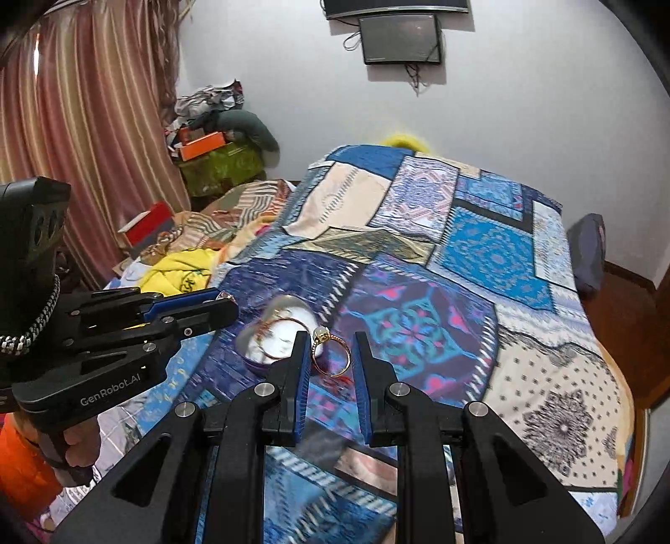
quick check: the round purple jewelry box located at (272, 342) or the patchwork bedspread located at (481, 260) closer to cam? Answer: round purple jewelry box
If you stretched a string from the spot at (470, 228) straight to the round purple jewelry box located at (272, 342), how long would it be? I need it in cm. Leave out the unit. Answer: 49.7
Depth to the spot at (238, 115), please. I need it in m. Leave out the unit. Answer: 1.322
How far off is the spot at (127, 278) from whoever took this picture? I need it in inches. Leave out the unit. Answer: 28.7
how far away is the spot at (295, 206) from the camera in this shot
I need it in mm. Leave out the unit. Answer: 616
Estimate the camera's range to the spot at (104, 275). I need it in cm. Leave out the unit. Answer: 126.4
